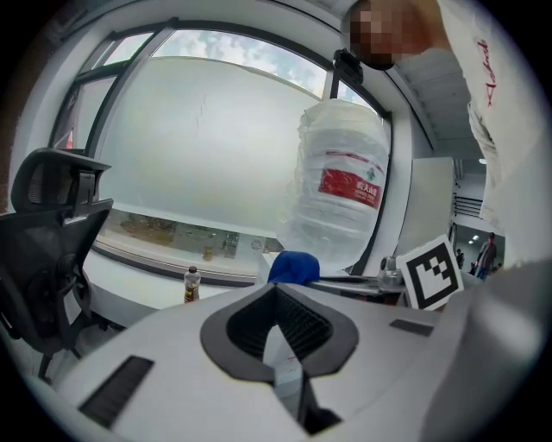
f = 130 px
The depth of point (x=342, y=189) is 25.0 centimetres.
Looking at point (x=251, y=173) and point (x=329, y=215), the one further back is point (x=251, y=173).
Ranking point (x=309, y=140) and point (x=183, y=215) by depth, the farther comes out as point (x=183, y=215).
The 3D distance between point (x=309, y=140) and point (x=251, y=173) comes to 58.7 centimetres.
